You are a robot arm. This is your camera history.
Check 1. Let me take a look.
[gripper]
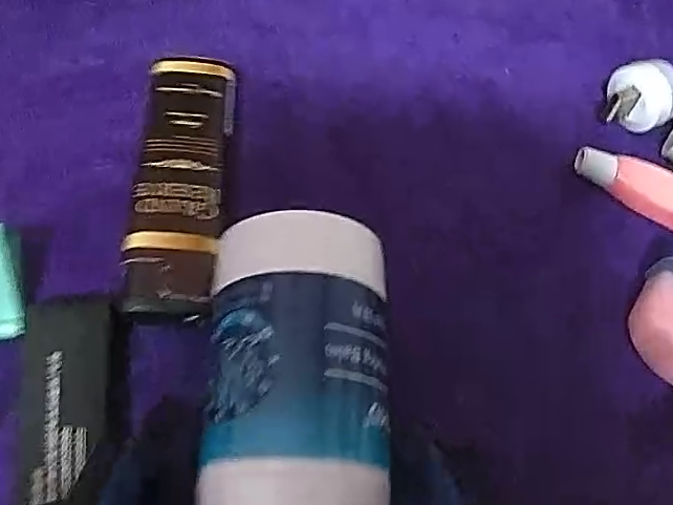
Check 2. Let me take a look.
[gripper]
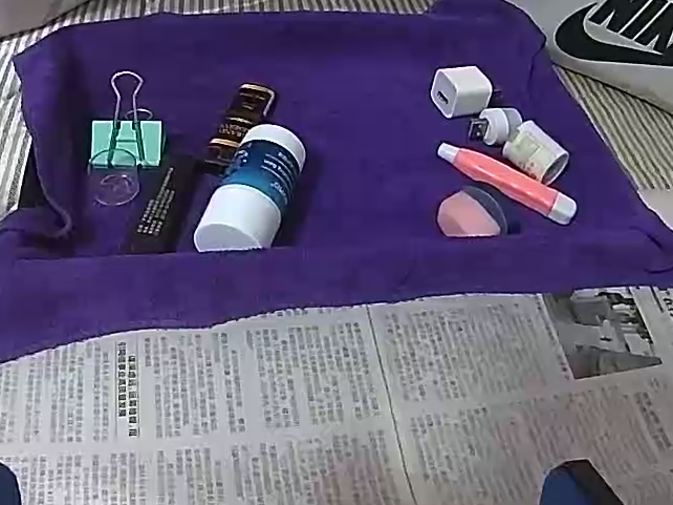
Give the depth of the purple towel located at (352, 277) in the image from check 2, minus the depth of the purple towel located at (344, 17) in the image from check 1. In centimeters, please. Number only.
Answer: 9.9
